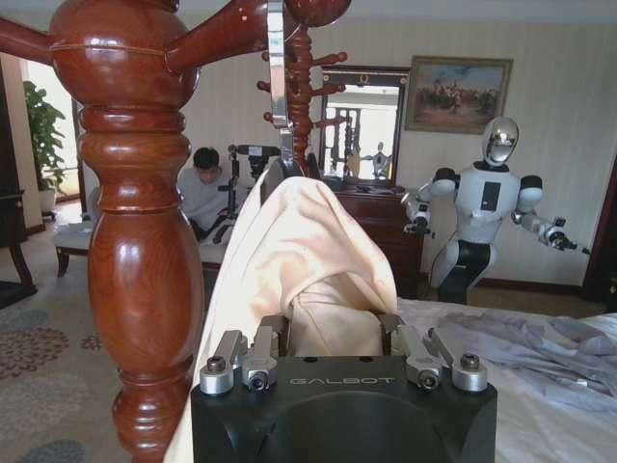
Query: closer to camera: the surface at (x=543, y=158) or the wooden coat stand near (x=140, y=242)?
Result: The wooden coat stand near (x=140, y=242) is closer to the camera.
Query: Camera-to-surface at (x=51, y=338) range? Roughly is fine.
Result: 2.3m from the camera.
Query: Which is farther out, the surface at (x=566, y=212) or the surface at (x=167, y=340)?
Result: The surface at (x=566, y=212) sits farther back.
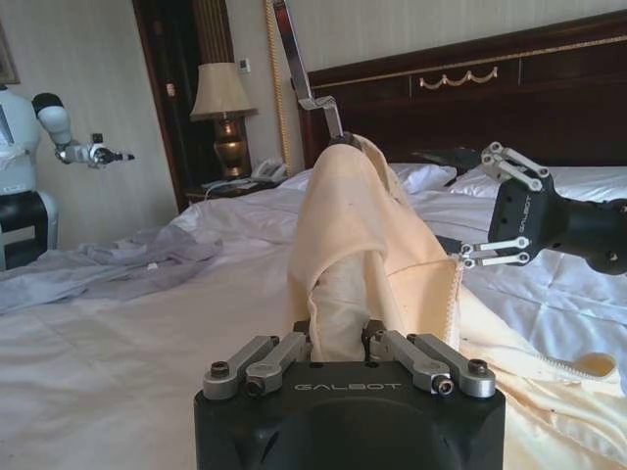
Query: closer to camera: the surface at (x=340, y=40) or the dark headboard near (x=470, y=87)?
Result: The dark headboard near (x=470, y=87) is closer to the camera.
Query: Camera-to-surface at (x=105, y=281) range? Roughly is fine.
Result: 1.0m from the camera.
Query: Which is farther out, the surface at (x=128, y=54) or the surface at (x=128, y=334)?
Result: The surface at (x=128, y=54) sits farther back.
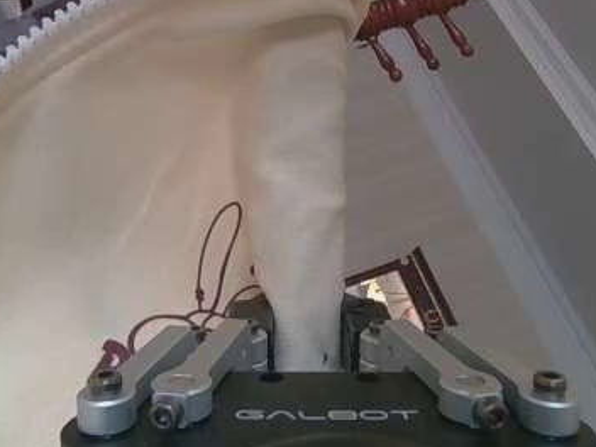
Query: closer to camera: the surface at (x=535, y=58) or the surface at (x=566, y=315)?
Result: The surface at (x=535, y=58) is closer to the camera.
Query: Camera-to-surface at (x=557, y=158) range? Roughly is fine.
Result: 3.2m from the camera.
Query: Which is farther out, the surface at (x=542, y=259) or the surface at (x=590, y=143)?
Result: The surface at (x=542, y=259) sits farther back.
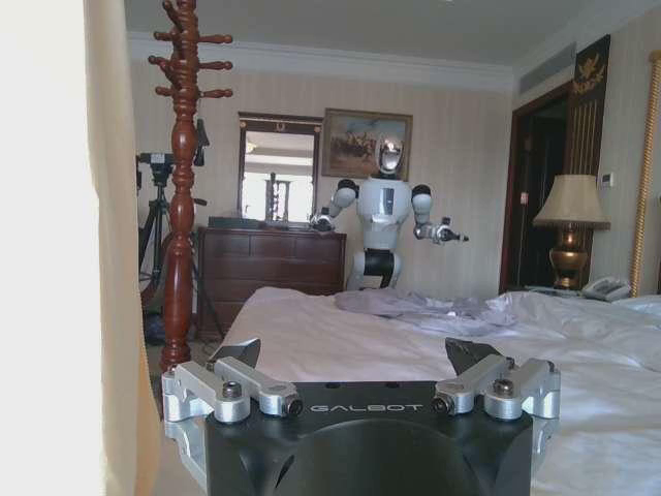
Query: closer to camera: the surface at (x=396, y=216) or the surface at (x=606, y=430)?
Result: The surface at (x=606, y=430) is closer to the camera.
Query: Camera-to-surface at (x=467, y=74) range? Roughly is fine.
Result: 3.8m from the camera.
